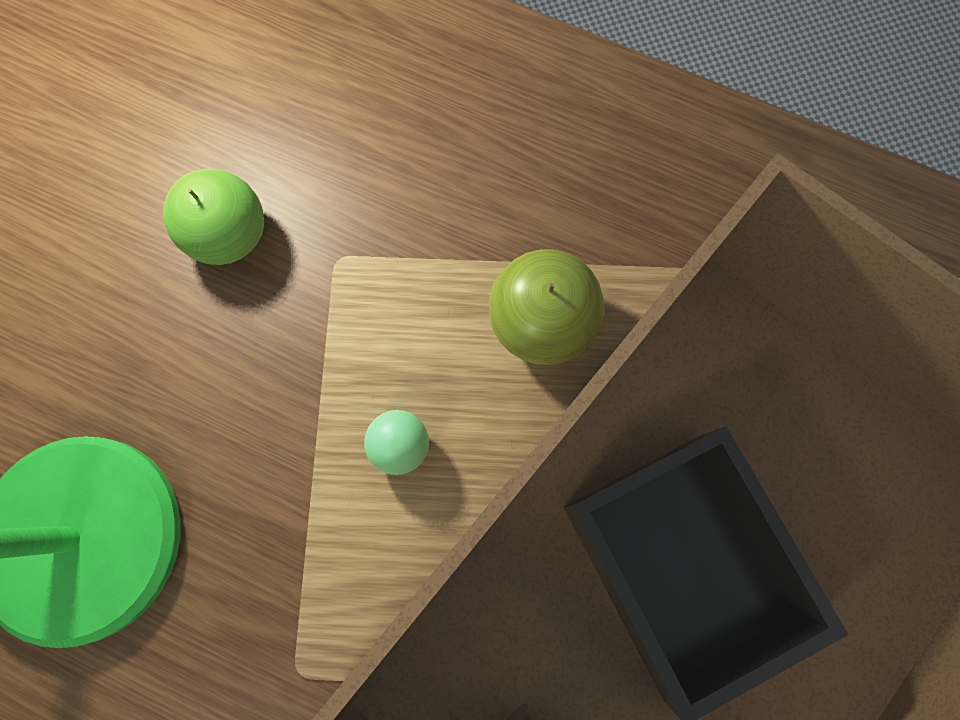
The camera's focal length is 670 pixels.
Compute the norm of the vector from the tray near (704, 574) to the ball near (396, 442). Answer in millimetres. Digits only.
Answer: 204
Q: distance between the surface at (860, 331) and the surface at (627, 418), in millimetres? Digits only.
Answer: 149
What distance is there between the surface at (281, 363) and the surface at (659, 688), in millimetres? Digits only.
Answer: 309
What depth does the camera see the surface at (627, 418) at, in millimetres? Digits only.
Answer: 434
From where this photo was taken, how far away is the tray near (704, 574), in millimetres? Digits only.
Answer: 409
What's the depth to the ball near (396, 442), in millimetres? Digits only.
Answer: 396
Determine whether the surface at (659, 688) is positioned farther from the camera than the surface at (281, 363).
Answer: no
